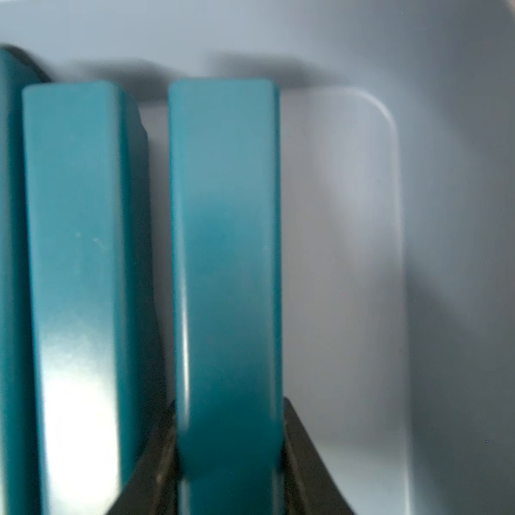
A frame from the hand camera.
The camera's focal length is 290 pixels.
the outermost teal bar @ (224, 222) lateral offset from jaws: Left 0.4 cm.
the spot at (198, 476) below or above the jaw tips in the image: Below.
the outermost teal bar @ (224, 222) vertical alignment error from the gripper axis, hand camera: Up 6.3 cm.
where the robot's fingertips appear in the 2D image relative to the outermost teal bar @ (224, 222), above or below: Below.
